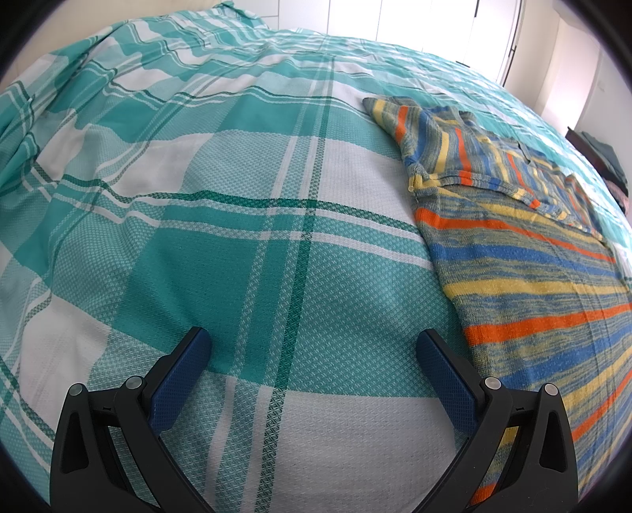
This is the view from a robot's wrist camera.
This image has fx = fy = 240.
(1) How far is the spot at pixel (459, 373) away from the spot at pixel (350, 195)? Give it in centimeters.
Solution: Just about 10.8cm.
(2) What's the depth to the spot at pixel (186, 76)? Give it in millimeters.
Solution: It's roughly 254mm from the lens.
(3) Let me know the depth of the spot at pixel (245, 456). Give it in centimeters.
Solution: Roughly 6.0cm from the viewpoint.
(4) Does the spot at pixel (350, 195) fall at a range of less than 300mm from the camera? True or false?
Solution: True
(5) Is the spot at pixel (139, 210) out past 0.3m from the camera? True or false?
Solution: False
